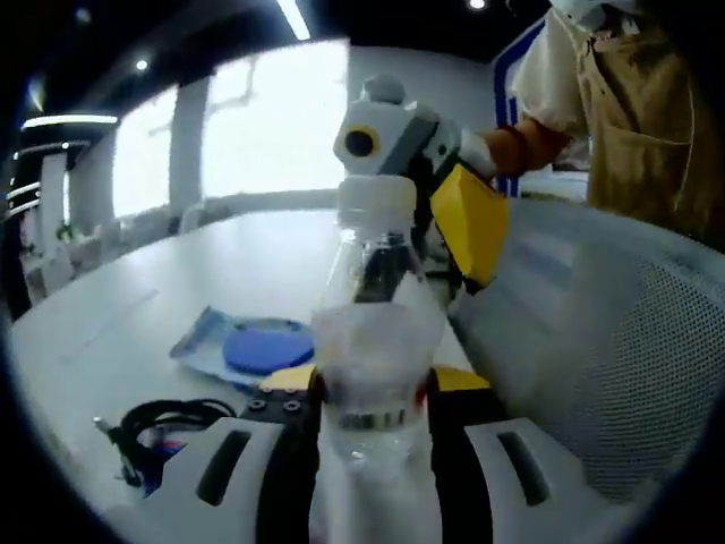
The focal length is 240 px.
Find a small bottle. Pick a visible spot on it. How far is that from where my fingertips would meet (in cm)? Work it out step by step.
Where the fingertips would meet: pixel (367, 358), depth ≈ 12.4 cm
Small bottle: pixel (378, 320), depth ≈ 8.2 cm
Ahead = object depth - fingertip depth = 8.2 - 12.4 = -4.2 cm
Right of the fingertips ≈ 0.5 cm
Down from the fingertips ≈ -3.1 cm
Total distance = √(ahead² + right² + down²) = √((-4.2)² + 0.5² + (-3.1)²) = 5.2 cm
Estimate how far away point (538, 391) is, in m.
0.15
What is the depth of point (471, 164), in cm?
9.7
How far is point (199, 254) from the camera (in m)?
0.62
